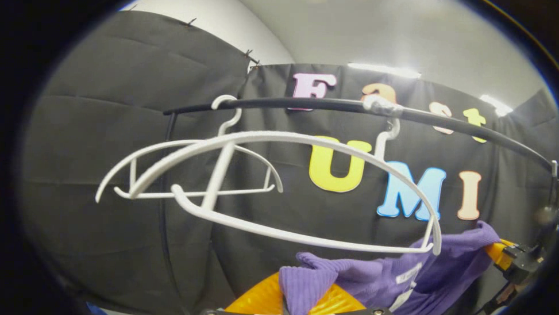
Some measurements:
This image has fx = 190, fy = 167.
How far into the scene is point (444, 201), counting from the camera?

63.7 centimetres.

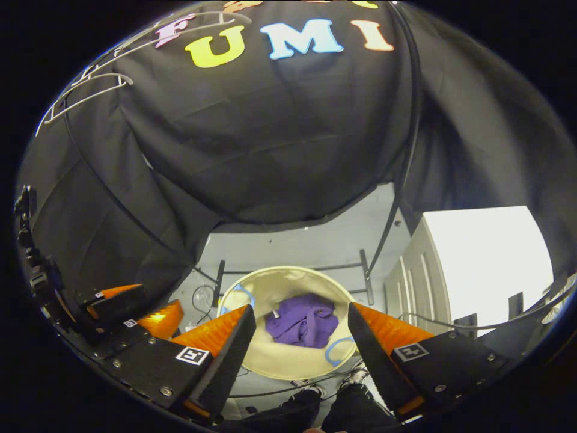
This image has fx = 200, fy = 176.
How far into the scene is point (396, 146), counting from the camera?

94.8 centimetres.

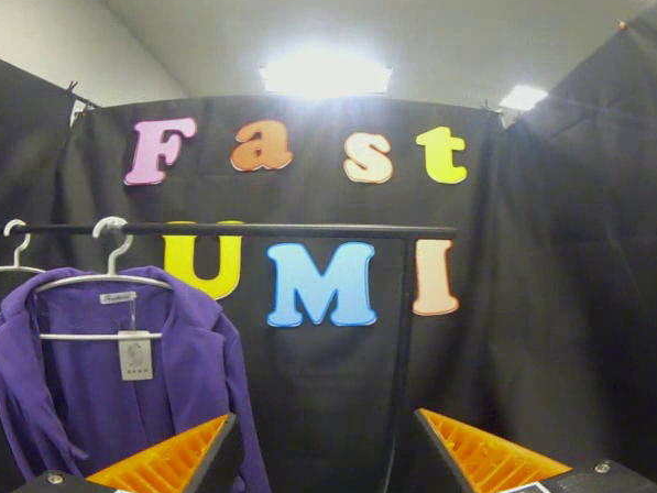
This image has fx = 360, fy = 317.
How far into the scene is point (575, 177), counting from the camera?

81.5 centimetres.

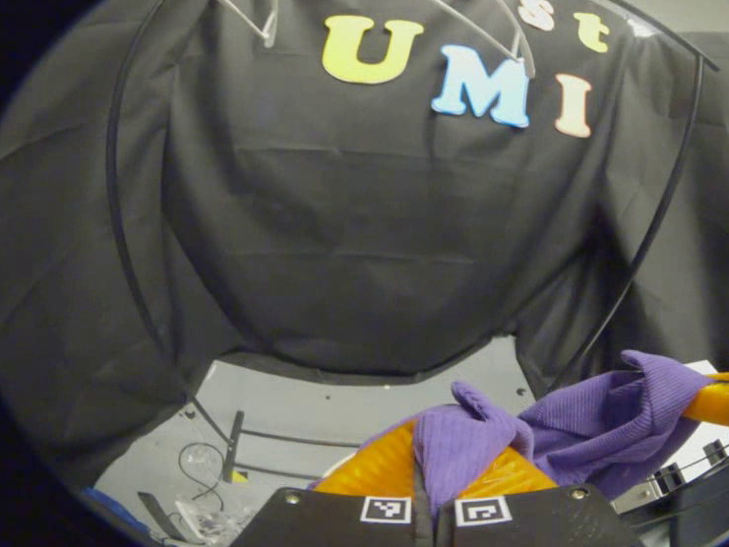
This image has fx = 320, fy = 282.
How far into the scene is point (295, 448), counting from the camera?

86.2 centimetres.

